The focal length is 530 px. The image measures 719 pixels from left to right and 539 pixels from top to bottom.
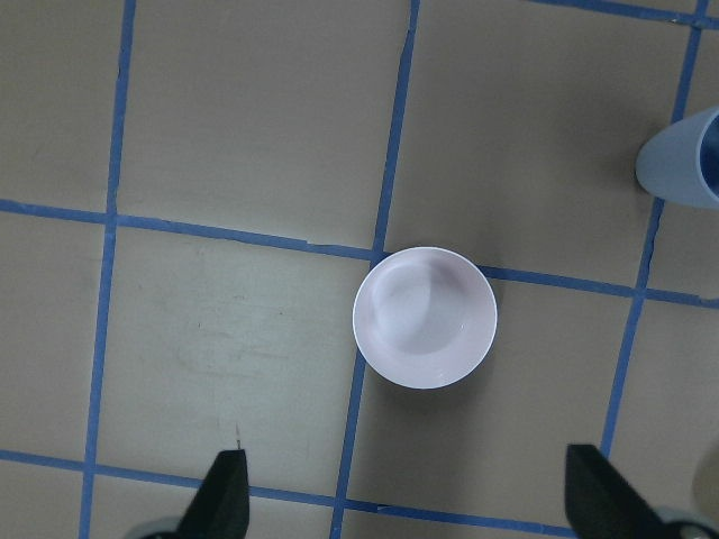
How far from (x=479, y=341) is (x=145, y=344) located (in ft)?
1.001

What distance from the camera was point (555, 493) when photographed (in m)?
0.505

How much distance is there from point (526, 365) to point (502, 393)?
0.034 metres

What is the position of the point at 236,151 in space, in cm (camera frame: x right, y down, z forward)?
(-11.7, -10.4, 46.3)

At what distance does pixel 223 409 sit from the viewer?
0.496 m

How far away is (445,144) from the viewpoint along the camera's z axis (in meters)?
0.462

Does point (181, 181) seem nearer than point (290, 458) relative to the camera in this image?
Yes

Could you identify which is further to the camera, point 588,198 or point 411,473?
point 411,473

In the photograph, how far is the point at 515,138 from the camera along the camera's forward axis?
46.2 cm

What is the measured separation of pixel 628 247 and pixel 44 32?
54.7 cm

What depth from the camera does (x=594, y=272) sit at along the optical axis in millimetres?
477

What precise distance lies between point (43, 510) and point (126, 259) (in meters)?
0.266

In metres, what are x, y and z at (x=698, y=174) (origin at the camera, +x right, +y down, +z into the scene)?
(0.226, -0.065, 0.359)

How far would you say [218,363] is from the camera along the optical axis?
1.609ft

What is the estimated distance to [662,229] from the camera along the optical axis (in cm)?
47.2

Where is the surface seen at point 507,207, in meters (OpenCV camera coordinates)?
(0.124, -0.055, 0.470)

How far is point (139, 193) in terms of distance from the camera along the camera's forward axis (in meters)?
0.469

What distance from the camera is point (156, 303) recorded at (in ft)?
1.584

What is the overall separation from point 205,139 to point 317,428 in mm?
285

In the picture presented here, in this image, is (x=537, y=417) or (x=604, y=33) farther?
(x=537, y=417)

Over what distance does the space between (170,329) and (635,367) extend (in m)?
0.434
